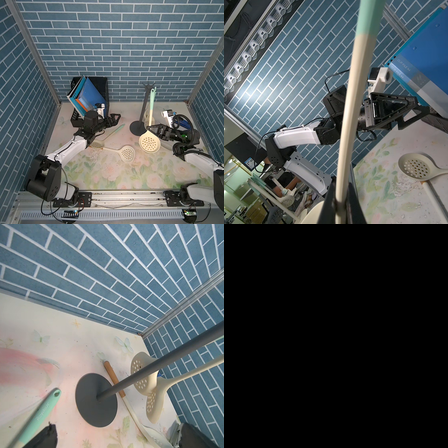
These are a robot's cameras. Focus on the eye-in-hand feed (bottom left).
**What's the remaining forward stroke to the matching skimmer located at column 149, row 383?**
That'd be 17.2 cm.

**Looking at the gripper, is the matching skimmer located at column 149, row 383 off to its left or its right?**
Right.

